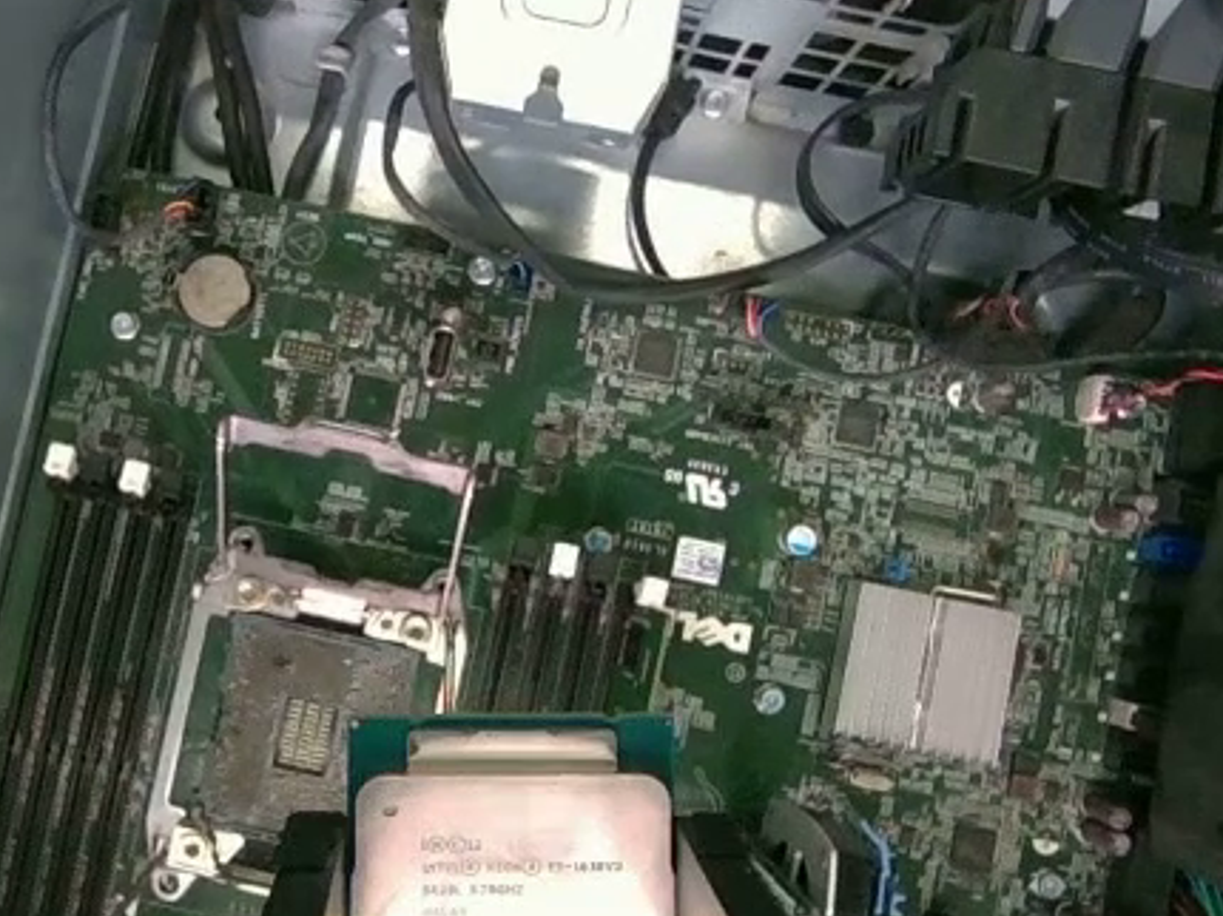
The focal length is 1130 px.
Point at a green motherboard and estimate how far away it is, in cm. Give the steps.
Pixel: (863, 584)
Edge pixels: (10, 566), (1104, 785)
Size in the image = √((1104 − 10)² + (785 − 566)²) = 1116 px
Actual size ≈ 30.3 cm
Distance = focal length × actual size ÷ size in the image = 1130 × 30.3 ÷ 1116 = 30.7 cm
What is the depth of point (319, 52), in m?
0.332
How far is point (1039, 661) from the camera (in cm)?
30.4
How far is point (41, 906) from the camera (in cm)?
30.3
